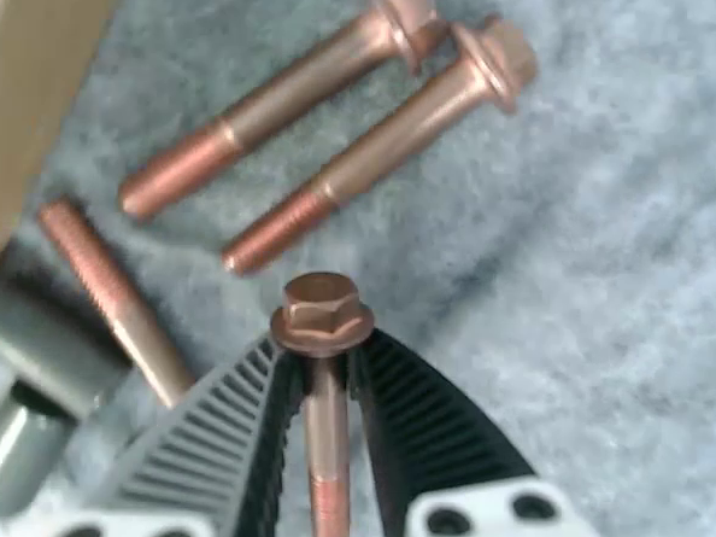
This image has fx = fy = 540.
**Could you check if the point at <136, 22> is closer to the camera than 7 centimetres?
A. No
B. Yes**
A.

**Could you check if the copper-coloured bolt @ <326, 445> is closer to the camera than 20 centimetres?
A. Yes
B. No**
A.

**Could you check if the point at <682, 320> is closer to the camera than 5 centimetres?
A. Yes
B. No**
B.

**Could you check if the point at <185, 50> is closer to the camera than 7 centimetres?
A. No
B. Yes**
A.

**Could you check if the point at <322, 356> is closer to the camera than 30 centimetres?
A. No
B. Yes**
B.

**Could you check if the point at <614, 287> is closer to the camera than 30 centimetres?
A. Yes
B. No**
A.

